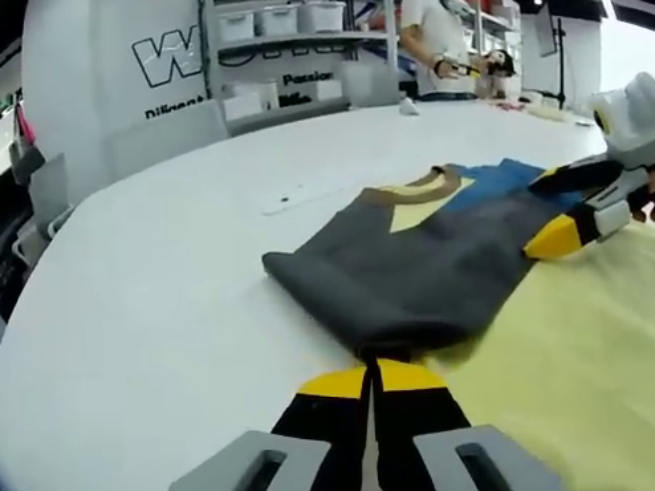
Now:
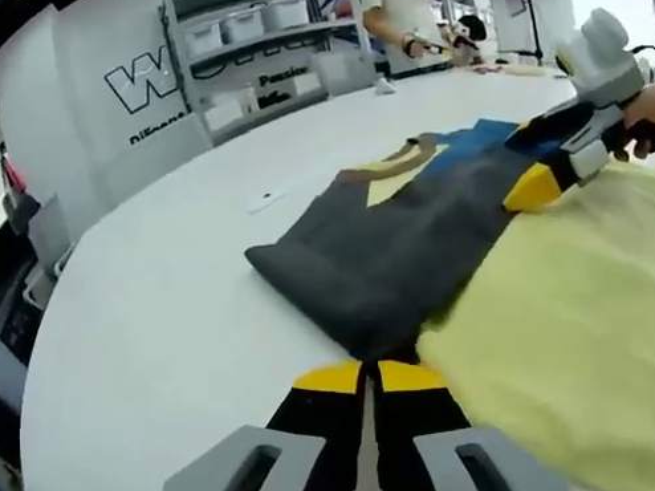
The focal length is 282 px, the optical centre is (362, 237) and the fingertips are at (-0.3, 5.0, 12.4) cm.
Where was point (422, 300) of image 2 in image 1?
[443, 336]
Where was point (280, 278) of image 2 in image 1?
[300, 293]
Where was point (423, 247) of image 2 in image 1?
[448, 283]
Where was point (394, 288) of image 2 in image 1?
[418, 322]
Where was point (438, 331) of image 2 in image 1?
[455, 369]
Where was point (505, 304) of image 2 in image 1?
[520, 350]
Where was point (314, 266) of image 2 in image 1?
[336, 283]
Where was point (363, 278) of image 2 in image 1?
[386, 304]
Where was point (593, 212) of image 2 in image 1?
[606, 269]
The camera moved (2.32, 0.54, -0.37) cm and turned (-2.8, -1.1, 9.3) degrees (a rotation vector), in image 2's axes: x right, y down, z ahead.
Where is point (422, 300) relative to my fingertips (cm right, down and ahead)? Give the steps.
Same point in image 1: (443, 336)
Lens distortion: too large to triangulate
Estimated depth ≈ 14.8 cm
Right of the camera = (x − centre x) × depth / focal length = (422 − 362) × 14.8 / 282 = 3.1 cm
Down from the camera = (y − centre y) × depth / focal length = (300 − 237) × 14.8 / 282 = 3.3 cm
Offset = (right, down, depth) − fingertips = (3.1, 3.3, 14.8) − (-0.3, 5.0, 12.4) = (3.4, -1.7, 2.4) cm
Would closing now pinch that exact spot? no
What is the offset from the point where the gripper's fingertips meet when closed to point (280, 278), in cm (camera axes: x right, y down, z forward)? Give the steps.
Same point in image 1: (300, 293)
Lens distortion: small
Without the rotation = (300, 293) rotated by (2.8, 1.1, -9.3) degrees = (315, 287)
Disparity in x = 315 − 280 = 35 px
Pixels from centre = 315 − 362 = -47 px
Depth = (focal length × move right − pixels from centre × move ahead) / disparity = (282 × 2.32 − (-47) × (-0.37)) / 35 = (654.24 − 17.39) / 35 = 636.85 / 35 = 18.2 cm
Right of the camera ≈ -5.5 cm
Down from the camera ≈ 2.7 cm
Offset = (right, down, depth) − fingertips = (-5.5, 2.7, 18.2) − (-0.3, 5.0, 12.4) = (-5.2, -2.3, 5.8) cm
Would closing now pinch that exact spot? no
